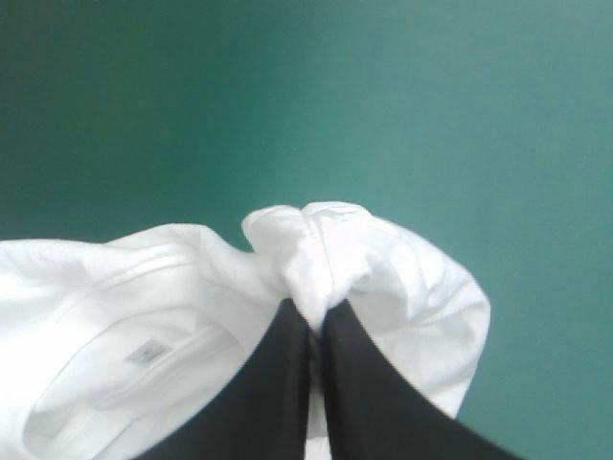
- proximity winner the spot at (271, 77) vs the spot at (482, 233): spot at (482, 233)
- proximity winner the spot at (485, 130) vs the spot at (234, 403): spot at (234, 403)
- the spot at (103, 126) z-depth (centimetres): 29.6
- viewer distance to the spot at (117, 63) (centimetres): 31.0
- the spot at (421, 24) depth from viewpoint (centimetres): 30.5
